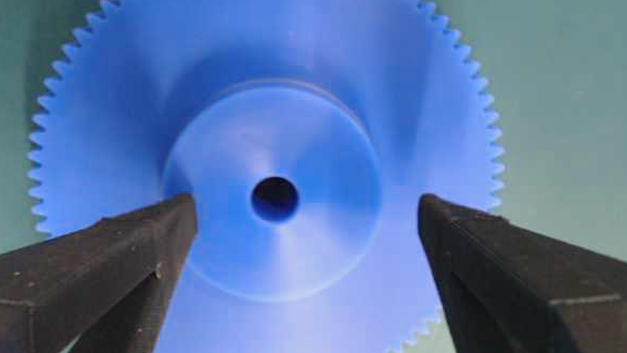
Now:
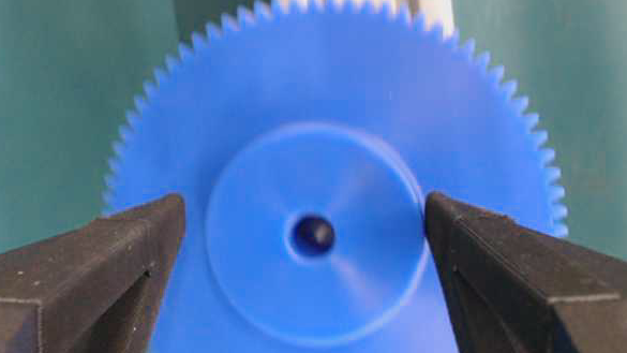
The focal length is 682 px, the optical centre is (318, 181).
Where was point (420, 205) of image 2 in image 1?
moved
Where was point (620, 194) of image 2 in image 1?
out of view
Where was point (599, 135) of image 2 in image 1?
out of view
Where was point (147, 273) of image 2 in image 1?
on the gripper
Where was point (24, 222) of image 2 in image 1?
out of view
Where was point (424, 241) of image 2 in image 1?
moved
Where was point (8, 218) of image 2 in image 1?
out of view
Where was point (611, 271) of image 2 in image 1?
on the gripper
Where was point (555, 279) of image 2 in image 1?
on the gripper
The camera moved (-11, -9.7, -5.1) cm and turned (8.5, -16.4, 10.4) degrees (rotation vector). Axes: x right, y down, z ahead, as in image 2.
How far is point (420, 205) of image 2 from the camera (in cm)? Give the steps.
Match in image 1: it moved, so can't triangulate
Depth ≈ 15.7 cm
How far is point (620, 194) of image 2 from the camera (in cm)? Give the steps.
Match in image 1: out of view, so can't triangulate
Depth ≈ 22.3 cm
